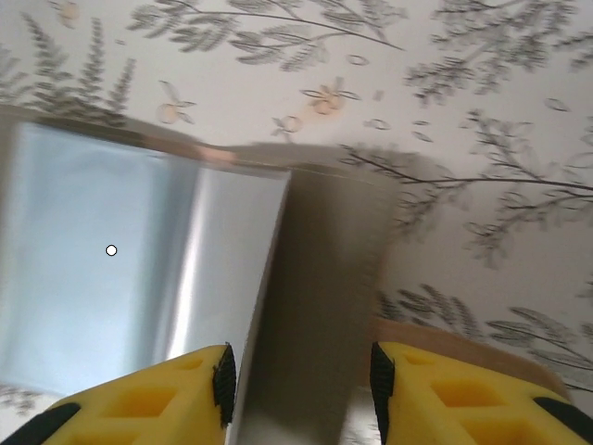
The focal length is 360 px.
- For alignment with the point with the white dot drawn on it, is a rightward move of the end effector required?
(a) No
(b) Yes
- (a)
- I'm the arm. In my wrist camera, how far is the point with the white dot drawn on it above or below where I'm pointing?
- 0.007 m up
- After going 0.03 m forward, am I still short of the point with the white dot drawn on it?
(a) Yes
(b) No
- (a)
